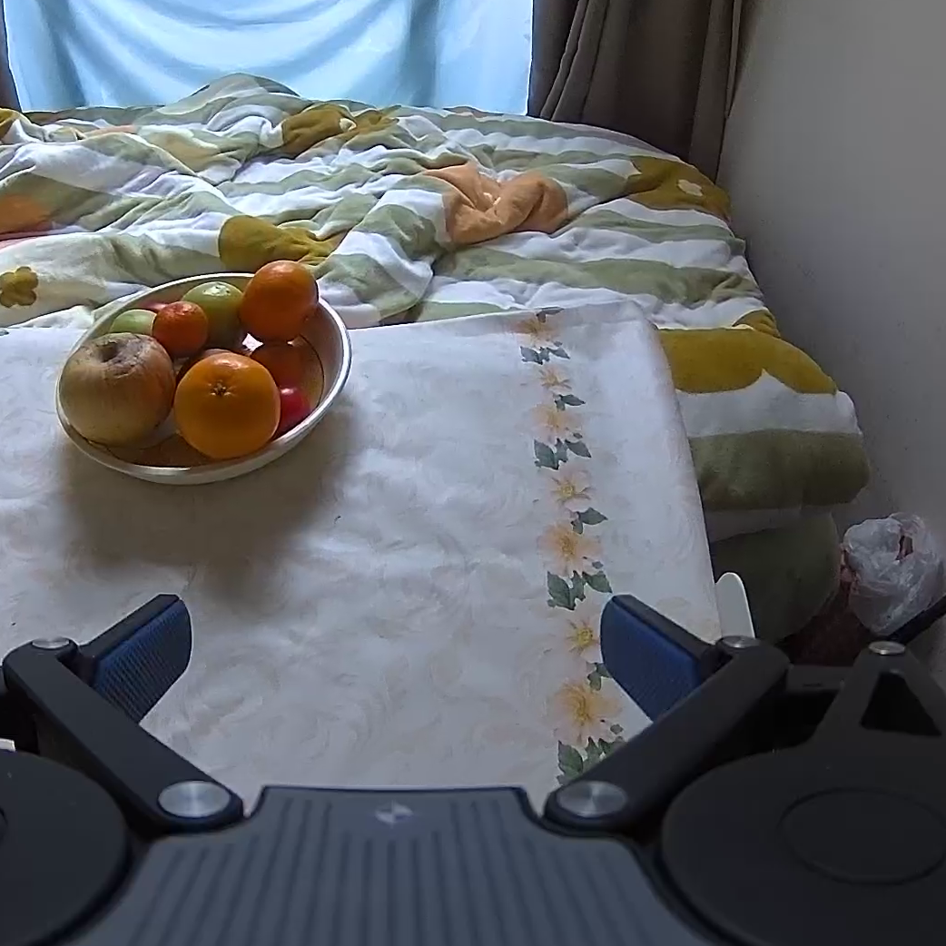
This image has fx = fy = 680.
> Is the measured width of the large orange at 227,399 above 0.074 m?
No.
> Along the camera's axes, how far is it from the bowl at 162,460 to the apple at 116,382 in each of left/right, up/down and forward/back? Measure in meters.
0.014 m to the left, 0.044 m up, 0.041 m back.
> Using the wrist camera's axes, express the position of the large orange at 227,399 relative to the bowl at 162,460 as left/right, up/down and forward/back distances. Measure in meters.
0.054 m to the right, 0.033 m up, 0.052 m back.
